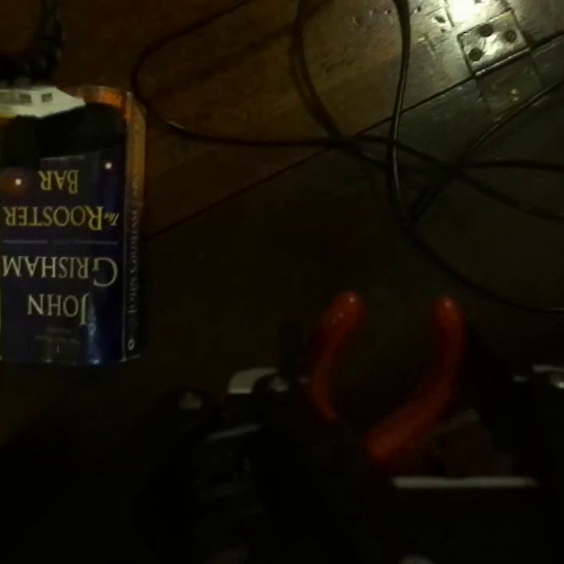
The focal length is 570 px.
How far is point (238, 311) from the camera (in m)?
0.436
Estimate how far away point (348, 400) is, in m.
0.438
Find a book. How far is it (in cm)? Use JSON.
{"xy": [63, 134], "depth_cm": 39.7}
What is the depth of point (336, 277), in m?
0.428
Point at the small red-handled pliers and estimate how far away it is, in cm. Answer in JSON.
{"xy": [411, 412], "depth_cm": 18.3}
